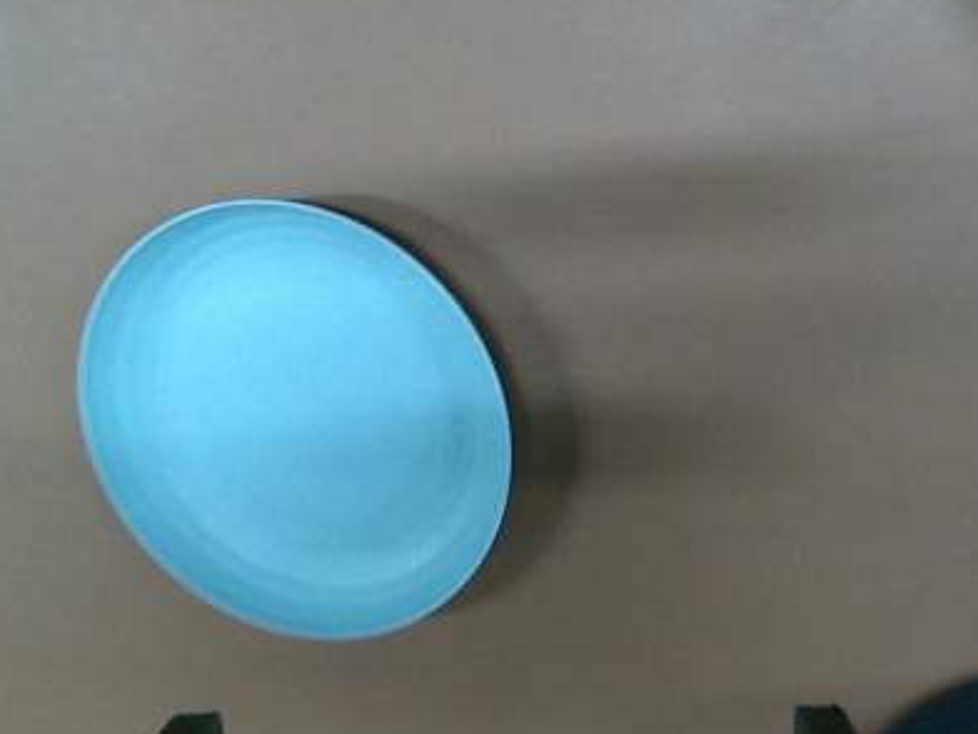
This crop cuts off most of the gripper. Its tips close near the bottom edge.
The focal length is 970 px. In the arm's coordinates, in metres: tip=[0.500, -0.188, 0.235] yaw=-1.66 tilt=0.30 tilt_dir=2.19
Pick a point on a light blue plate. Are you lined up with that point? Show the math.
Light blue plate: pixel (290, 395)
Going straight down, the gripper lands at: (680, 338)
Offset right in the picture: about -0.172 m
Offset up in the picture: about -0.033 m
Picture right, in the arm's axes = (cos(yaw), sin(yaw)) = (cos(-1.66), sin(-1.66)) = (-0.089, -0.996)
Picture up, in the arm's axes = (-sin(yaw), cos(yaw)) = (0.996, -0.089)
Move = offset right * picture right + offset up * picture up = -0.172 * (-0.089, -0.996) + (-0.033) * (0.996, -0.089) = (-0.018, 0.174) m
New position = tip + move = (0.500, -0.188) + (-0.018, 0.174) = (0.482, -0.014) m
Length of the move = sqrt((-0.018)^2 + 0.174^2) = 0.175 m
Lined up (within 0.02 m)? 0.175 >= 0.02, so no
